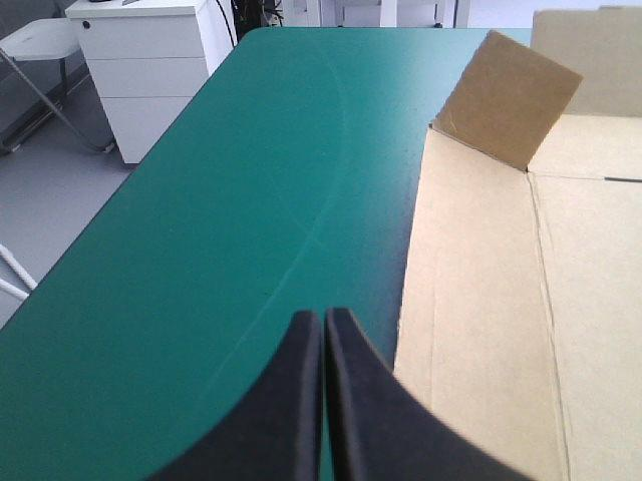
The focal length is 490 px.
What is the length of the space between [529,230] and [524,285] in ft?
0.190

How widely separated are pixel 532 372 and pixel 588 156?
24.5 cm

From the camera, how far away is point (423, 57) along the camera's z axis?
63.4 centimetres

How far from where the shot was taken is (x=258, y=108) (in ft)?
1.843

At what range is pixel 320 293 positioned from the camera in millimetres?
351

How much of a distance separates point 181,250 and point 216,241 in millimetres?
28

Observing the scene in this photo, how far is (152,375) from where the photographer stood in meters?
0.310

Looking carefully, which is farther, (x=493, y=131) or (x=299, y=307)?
(x=493, y=131)

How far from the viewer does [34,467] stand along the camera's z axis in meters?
0.272

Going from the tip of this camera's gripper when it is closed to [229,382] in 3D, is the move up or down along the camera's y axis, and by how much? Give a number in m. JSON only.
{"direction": "down", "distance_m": 0.070}

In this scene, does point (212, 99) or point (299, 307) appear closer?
point (299, 307)

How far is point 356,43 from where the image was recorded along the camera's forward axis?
68.4 cm

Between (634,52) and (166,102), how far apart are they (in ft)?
4.841

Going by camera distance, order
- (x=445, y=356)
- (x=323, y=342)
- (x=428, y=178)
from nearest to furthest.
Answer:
(x=323, y=342)
(x=445, y=356)
(x=428, y=178)

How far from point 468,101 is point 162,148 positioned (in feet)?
0.990

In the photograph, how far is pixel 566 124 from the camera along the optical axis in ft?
1.615

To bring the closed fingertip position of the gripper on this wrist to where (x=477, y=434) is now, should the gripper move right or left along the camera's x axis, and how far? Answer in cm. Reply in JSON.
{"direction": "right", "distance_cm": 8.4}

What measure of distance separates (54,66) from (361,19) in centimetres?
159.7

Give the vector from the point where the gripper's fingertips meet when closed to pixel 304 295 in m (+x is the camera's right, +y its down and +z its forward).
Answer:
(-0.011, 0.025, 0.230)

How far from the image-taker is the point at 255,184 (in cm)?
45.3

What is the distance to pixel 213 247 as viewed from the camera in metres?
0.394

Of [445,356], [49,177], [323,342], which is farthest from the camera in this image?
[49,177]

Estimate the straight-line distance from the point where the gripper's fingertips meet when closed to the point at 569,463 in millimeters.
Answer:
207

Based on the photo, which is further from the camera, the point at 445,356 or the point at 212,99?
the point at 212,99

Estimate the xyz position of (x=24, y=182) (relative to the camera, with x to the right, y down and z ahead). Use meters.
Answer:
(-1.146, -0.129, 1.963)

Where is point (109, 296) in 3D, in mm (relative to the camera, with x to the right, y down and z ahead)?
(-150, 59, 362)

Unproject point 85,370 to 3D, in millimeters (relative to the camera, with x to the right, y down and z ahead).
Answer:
(-146, 98, 317)
